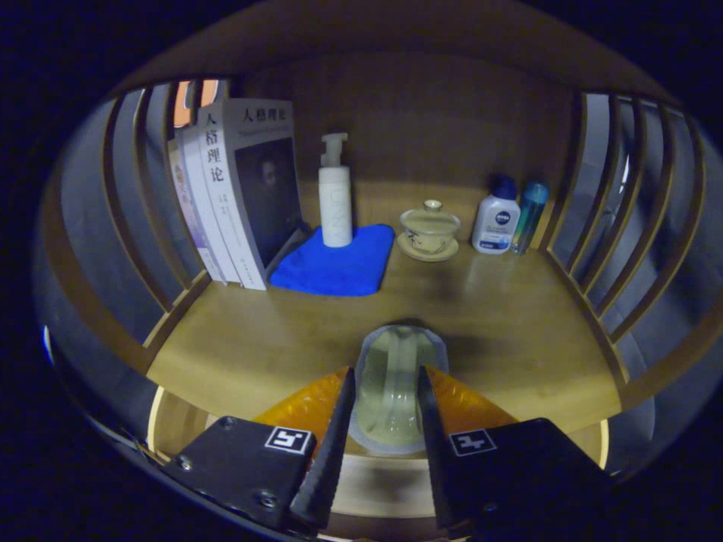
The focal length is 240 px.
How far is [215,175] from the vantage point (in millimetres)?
194

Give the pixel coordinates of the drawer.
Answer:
(169, 421)

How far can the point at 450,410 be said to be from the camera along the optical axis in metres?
0.084

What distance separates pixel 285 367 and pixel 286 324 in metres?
0.058

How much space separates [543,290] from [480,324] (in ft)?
0.414

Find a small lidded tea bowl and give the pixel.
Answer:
[430, 226]

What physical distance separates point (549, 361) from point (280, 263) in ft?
1.092

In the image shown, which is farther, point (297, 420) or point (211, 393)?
point (211, 393)

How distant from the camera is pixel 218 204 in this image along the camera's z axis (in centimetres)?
21.8

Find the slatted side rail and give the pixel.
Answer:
[113,186]

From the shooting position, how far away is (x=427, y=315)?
0.246 m

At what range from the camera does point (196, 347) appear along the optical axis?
213mm

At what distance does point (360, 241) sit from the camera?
1.155 feet

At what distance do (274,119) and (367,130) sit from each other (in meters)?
0.131

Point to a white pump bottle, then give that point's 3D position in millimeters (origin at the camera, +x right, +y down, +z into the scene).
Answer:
[335,196], at (-37, -115, 313)

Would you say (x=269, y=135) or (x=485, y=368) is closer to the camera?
(x=485, y=368)

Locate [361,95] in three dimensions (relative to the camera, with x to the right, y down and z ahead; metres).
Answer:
(-0.013, -0.278, 0.247)

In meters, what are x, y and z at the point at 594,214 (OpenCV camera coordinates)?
(0.291, -0.088, 0.189)

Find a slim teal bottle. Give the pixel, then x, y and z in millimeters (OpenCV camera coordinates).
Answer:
(530, 214), at (252, -101, 292)

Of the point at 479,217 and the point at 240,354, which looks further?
the point at 479,217

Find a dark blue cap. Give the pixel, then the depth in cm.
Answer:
(504, 188), 27.0 cm

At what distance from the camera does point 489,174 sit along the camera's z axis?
292mm

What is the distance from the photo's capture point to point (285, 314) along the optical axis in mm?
257
